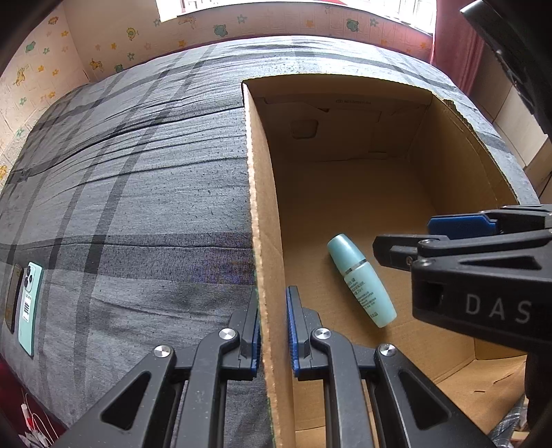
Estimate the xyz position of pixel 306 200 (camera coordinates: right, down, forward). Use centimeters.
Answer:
(3.6, -3.9, 21.8)

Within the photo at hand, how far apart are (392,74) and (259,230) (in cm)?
66.6

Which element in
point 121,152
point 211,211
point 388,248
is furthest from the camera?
point 121,152

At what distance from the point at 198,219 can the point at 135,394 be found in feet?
0.626

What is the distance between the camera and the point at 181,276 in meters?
0.189

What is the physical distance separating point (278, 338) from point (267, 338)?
0.55 inches

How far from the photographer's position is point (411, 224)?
200 millimetres

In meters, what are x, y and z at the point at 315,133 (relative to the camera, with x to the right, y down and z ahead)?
(0.048, -0.115, 0.210)

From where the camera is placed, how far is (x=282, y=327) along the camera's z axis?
0.087 metres

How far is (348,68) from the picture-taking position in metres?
0.397

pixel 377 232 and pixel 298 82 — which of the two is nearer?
pixel 298 82

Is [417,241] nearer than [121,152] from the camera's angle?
Yes

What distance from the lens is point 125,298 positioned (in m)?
0.178

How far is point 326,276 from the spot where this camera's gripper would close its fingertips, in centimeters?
7.1

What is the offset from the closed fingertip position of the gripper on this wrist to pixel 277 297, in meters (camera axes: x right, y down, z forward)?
(0.003, -0.008, -0.038)

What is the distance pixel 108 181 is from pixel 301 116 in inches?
11.92

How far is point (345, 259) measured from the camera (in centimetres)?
16.6

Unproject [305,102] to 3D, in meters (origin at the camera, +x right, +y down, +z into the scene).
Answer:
(0.033, -0.133, 0.175)

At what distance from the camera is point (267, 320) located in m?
0.068

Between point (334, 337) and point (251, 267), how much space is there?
124 millimetres

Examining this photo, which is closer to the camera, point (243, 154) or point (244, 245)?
point (244, 245)

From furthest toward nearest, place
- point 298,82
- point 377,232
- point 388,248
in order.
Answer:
1. point 377,232
2. point 298,82
3. point 388,248

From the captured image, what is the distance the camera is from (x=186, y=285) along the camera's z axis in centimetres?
18.5

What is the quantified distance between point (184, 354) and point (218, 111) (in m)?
0.369

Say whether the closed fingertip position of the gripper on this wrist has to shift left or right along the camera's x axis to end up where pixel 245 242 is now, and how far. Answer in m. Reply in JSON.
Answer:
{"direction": "left", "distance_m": 0.025}

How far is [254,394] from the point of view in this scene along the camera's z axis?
13.8 cm

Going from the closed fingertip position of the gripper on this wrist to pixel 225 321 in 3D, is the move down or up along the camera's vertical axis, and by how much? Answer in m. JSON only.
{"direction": "down", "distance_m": 0.037}
